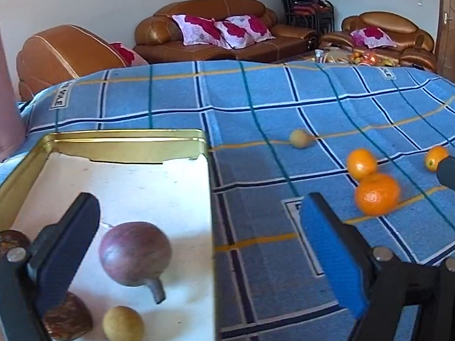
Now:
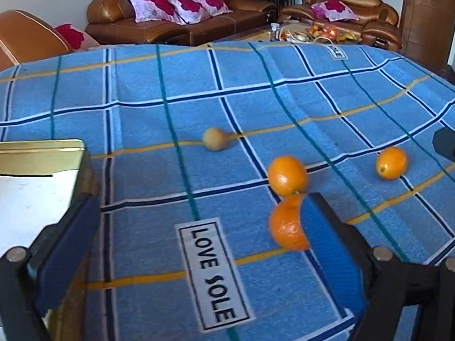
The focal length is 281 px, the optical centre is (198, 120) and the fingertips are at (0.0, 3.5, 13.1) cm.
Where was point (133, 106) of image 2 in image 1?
[225, 111]
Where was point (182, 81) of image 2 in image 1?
[265, 93]
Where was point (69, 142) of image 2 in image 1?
[189, 131]
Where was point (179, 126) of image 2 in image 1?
[266, 129]
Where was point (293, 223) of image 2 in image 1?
[374, 193]
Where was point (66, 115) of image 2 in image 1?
[164, 116]
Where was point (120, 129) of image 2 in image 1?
[218, 129]
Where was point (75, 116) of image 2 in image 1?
[173, 116]
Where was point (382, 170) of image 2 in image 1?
[430, 164]
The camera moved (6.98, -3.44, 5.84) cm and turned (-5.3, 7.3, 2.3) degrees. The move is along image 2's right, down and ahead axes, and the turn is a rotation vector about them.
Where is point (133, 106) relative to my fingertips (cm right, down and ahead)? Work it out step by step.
In image 1: (225, 111)
Lens distortion: small
Corrected for the turn = (225, 111) rotated by (5.3, -7.3, -2.3) degrees = (188, 85)
Disparity in x = 188 - 133 = 55 px
Pixels from centre = 188 - 198 = -10 px
Depth = (focal length * move right - pixels from centre * move ahead) / disparity = (281 * 6.98 - (-10) * 5.84) / 55 = (1961.38 - (-58.4)) / 55 = 2019.78 / 55 = 36.7 cm
Right of the camera: about -8.7 cm
Down from the camera: about -1.9 cm
Offset = (right, down, depth) - fingertips = (-8.7, -1.9, 36.7) - (0.0, 3.5, 13.1) = (-8.7, -5.4, 23.6) cm
Between the fingers? no
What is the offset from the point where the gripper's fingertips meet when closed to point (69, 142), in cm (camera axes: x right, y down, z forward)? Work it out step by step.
In image 1: (189, 131)
Lens distortion: too large to triangulate
Depth: about 23.8 cm
Right of the camera: about -11.9 cm
Down from the camera: about 2.0 cm
Offset = (right, down, depth) - fingertips = (-11.9, 2.0, 23.8) - (0.0, 3.5, 13.1) = (-11.9, -1.5, 10.7) cm
Between the fingers? no
